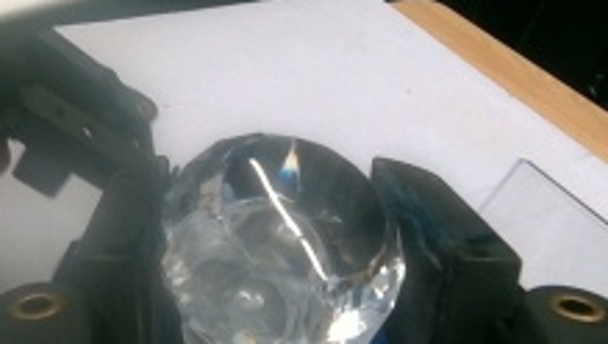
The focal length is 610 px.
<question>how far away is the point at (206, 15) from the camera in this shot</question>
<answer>About 0.520 m</answer>
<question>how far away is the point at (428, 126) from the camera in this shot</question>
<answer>About 0.451 m</answer>
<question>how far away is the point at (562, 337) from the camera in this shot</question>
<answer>About 0.068 m</answer>
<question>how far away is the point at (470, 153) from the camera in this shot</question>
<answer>About 0.435 m</answer>
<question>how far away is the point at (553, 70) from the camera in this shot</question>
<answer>About 1.524 m</answer>
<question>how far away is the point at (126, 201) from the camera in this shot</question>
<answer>About 0.088 m</answer>
